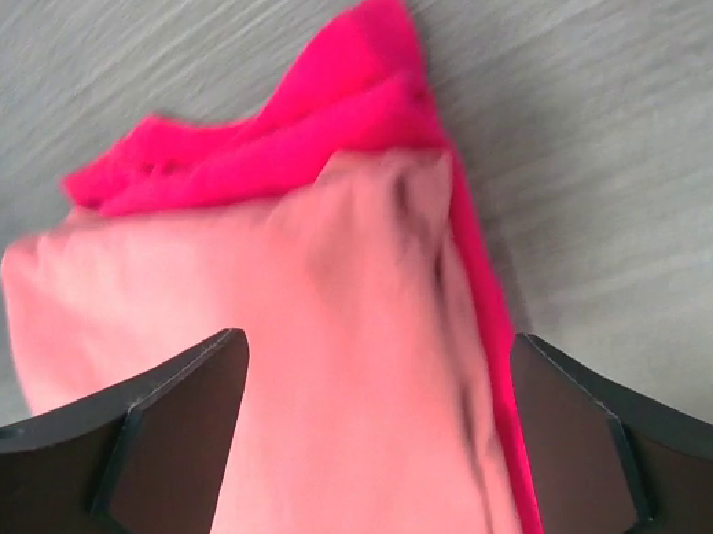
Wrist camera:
Operator: depth from camera for point 448,205
Round it.
Robot: 19 cm
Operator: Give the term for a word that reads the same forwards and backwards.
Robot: A palindrome
Operator: What's the z-distance of point 258,446 from the camera? Round it.
Robot: 22 cm
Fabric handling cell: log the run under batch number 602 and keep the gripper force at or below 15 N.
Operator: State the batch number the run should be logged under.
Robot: The run should be logged under batch number 602.
Operator: Distance between the salmon cloth at pixel 289,365 and point 142,522 please
Round it.
Robot: 12 cm
Operator: Say the depth of the salmon cloth at pixel 289,365. Round it.
Robot: 21 cm
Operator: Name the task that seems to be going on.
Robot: Handling cloth, possibly folding or picking it up
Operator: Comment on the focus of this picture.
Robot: Soft and somewhat blurry
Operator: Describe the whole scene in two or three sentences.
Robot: Two pieces of fabric, one salmon pink and one hot pink, lie overlapping on a grey, streaked surface. The salmon piece is on top, with the hot pink one showing along its upper and right edges. Two dark gripper fingers reach in from the lower left and lower right.
